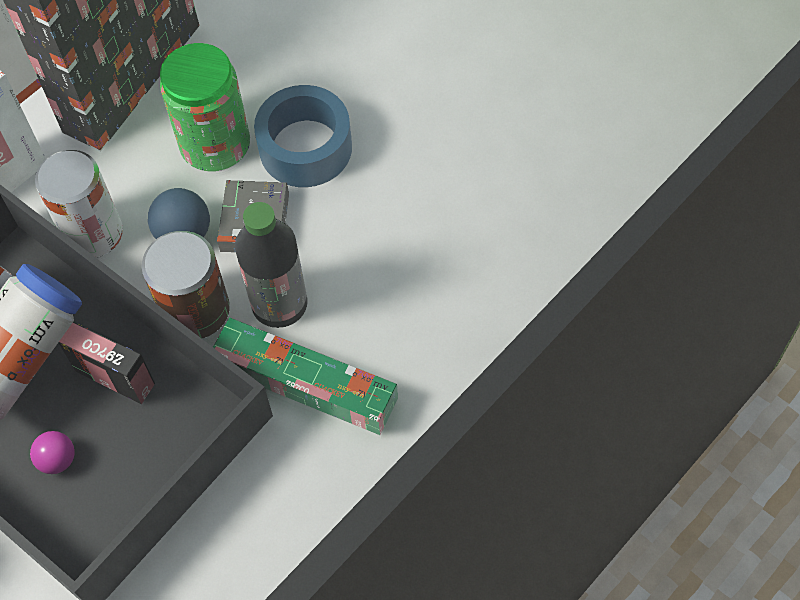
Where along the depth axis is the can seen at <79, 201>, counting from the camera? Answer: I'd estimate 1.33 m.
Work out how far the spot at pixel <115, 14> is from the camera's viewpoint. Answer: Roughly 1.40 m from the viewpoint.
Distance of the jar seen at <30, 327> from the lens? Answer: That's 1.26 m.
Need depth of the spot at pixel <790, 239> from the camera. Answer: Approximately 1.45 m.
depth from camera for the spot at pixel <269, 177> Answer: Looks like 1.48 m.
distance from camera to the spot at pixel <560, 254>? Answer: The spot at pixel <560, 254> sits about 1.42 m away.
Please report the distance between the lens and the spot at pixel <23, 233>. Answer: I'd say 1.45 m.
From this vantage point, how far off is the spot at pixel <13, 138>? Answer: That's 1.42 m.
